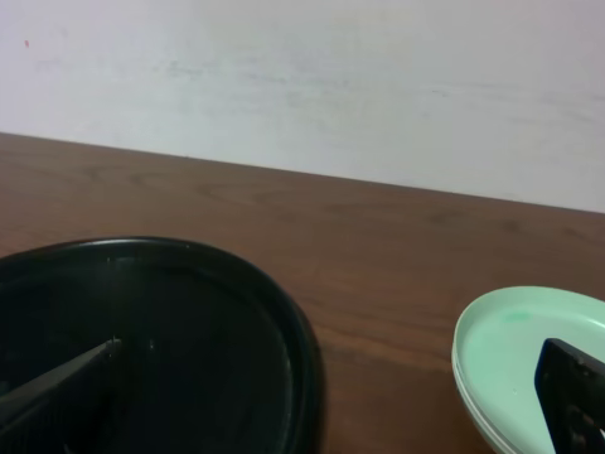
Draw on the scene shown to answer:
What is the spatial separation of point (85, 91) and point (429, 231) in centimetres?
62.9

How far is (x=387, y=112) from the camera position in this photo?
555 millimetres

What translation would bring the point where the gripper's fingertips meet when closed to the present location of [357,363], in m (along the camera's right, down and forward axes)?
(0.036, 0.068, 0.210)

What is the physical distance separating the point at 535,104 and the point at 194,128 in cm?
50.3

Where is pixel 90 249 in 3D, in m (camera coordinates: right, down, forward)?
(-0.213, 0.022, 0.423)

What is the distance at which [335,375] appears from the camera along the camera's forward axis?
29.7 centimetres

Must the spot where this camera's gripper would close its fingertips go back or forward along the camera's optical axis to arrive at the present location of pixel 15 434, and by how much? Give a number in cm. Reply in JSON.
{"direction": "back", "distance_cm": 2.9}

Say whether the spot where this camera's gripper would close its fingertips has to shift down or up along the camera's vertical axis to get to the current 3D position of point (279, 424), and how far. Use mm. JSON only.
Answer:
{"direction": "down", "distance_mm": 90}

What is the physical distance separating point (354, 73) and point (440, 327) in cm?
36.1

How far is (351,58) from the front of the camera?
537 millimetres

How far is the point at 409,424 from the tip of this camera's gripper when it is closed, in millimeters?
202

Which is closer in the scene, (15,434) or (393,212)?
(15,434)

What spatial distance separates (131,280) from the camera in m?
0.388

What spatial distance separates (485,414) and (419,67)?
0.413 m

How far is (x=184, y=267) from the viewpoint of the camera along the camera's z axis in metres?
0.397

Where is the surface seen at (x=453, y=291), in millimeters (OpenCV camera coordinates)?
(140, 60, 371)

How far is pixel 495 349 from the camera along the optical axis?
0.307m

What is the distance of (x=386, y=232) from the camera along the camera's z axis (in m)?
0.457

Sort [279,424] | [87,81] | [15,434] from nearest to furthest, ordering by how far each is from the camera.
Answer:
[15,434] < [279,424] < [87,81]

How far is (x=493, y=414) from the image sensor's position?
0.260 m

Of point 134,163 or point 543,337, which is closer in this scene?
point 543,337

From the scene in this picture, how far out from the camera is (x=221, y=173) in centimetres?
59.2

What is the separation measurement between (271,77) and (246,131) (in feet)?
0.324

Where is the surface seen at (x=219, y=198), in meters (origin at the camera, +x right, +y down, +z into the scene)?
(-0.104, -0.036, 0.530)

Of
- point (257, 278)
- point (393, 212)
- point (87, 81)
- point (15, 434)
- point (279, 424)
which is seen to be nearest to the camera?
point (15, 434)

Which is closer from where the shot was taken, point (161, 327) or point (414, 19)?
point (161, 327)

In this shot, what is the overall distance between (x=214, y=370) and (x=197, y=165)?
0.380 m
